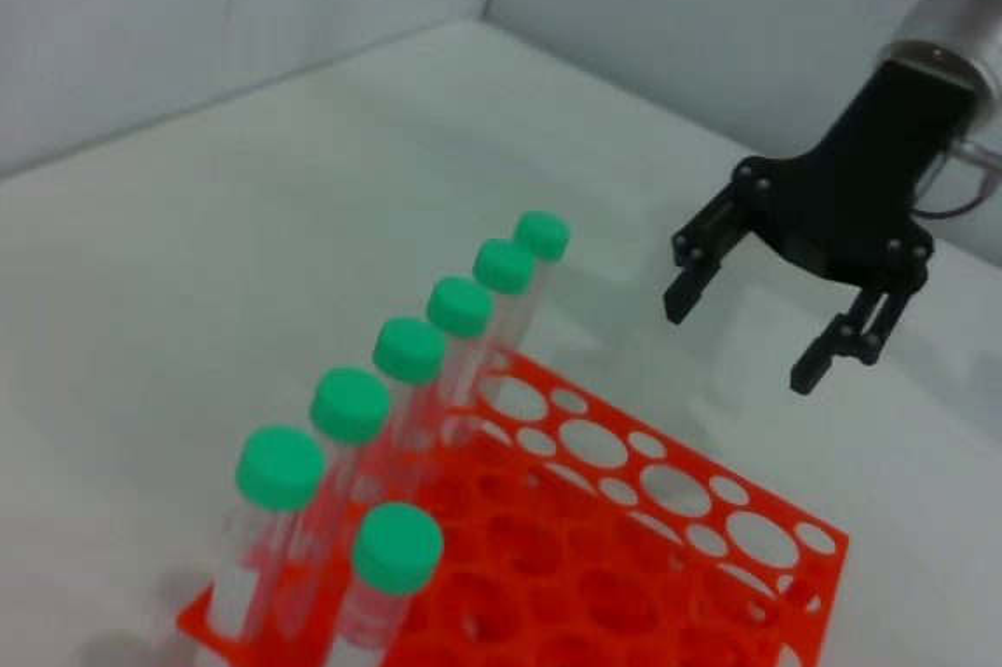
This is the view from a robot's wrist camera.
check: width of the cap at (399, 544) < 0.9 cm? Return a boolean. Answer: false
